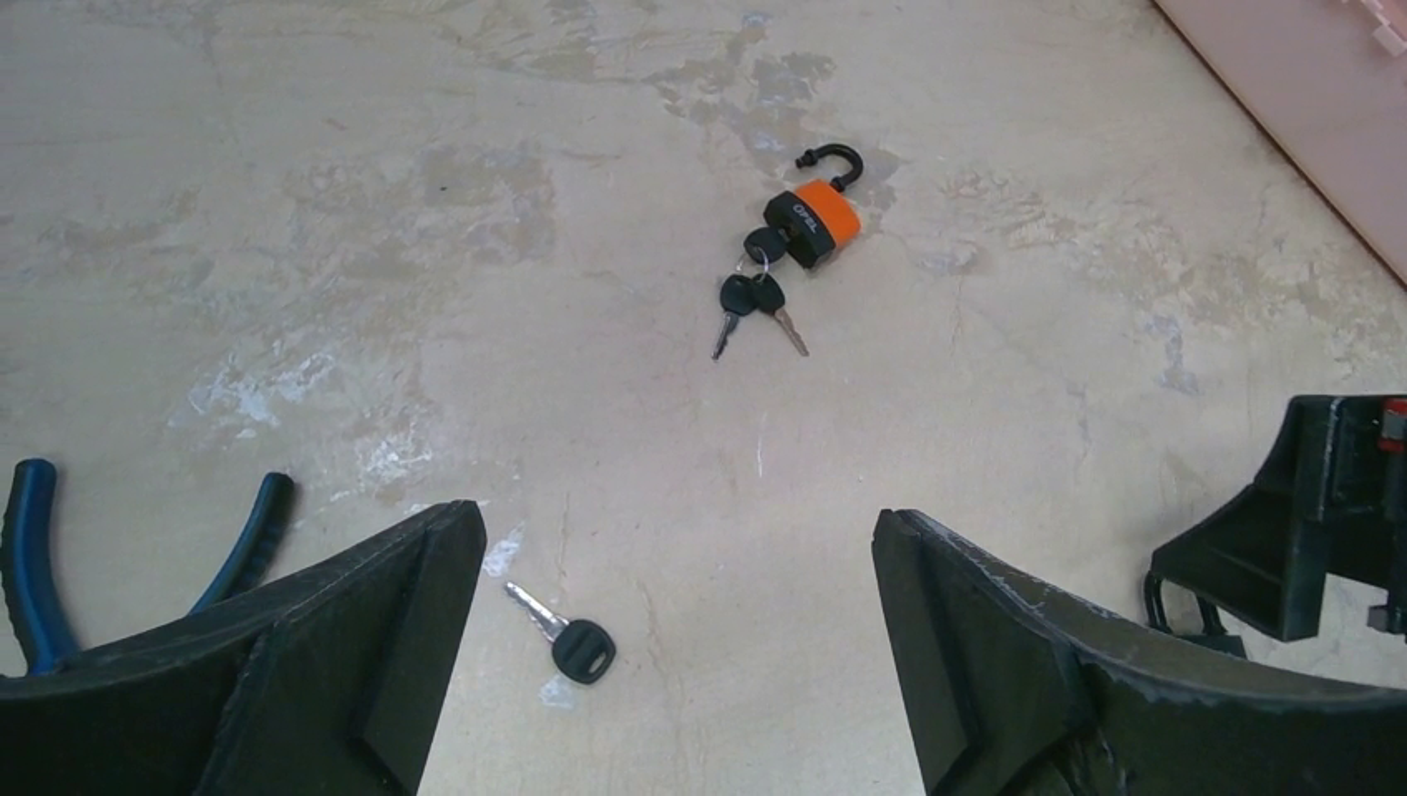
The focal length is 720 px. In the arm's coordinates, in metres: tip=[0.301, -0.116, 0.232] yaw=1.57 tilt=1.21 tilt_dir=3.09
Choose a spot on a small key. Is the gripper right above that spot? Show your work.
Small key: at (583, 647)
Where the gripper would land: (628, 611)
Offset right in the image ≈ -0.021 m
Offset up in the image ≈ -0.017 m
Image right, in the arm's axes = (cos(yaw), sin(yaw)) = (cos(1.57), sin(1.57)) = (0.001, 1.000)
Image up, in the arm's axes = (-sin(yaw), cos(yaw)) = (-1.000, 0.001)
Move = offset right * image right + offset up * image up = -0.021 * (0.001, 1.000) + (-0.017) * (-1.000, 0.001) = (0.017, -0.021) m
New position = tip + move = (0.301, -0.116) + (0.017, -0.021) = (0.318, -0.137) m
Length of the move = sqrt(0.017^2 + (-0.021)^2) = 0.027 m
Lined up (within 0.02 m)? 0.027 >= 0.02, so no
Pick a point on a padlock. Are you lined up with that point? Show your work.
Padlock: at (808, 211)
Where the gripper would land: (628, 611)
Offset right in the image ≈ 0.092 m
Offset up in the image ≈ 0.224 m
Image right, in the arm's axes = (cos(yaw), sin(yaw)) = (cos(1.57), sin(1.57)) = (0.001, 1.000)
Image up, in the arm's axes = (-sin(yaw), cos(yaw)) = (-1.000, 0.001)
Move = offset right * image right + offset up * image up = 0.092 * (0.001, 1.000) + 0.224 * (-1.000, 0.001) = (-0.224, 0.092) m
New position = tip + move = (0.301, -0.116) + (-0.224, 0.092) = (0.077, -0.024) m
Length of the move = sqrt((-0.224)^2 + 0.092^2) = 0.242 m
Lined up (within 0.02 m)? 0.242 >= 0.02, so no
